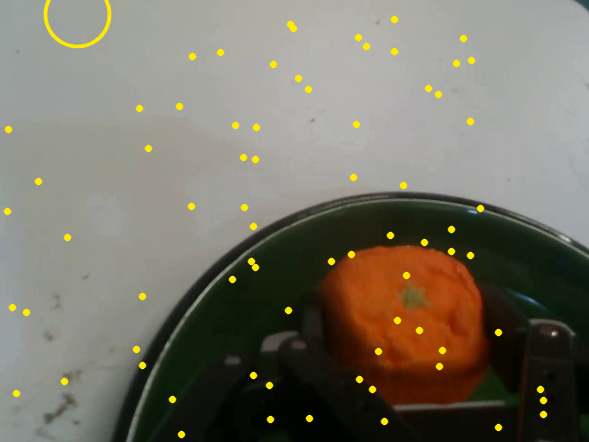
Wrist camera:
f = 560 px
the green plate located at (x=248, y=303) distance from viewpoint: 21.0 cm
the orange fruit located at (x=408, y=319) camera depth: 15.9 cm
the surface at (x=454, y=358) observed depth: 15.2 cm
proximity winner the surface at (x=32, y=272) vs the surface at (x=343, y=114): the surface at (x=32, y=272)
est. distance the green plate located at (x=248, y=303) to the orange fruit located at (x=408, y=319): 7.1 cm
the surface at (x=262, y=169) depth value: 26.7 cm
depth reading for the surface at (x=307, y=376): 11.8 cm
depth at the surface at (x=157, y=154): 26.0 cm
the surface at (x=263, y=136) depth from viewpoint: 27.8 cm
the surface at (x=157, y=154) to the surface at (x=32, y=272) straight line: 7.5 cm
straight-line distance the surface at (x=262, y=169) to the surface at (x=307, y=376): 16.0 cm
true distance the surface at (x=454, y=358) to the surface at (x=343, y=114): 17.3 cm
